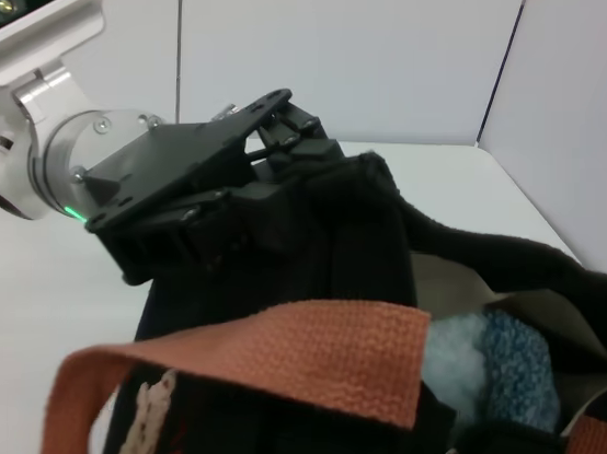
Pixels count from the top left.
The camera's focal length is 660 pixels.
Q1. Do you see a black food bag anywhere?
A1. yep

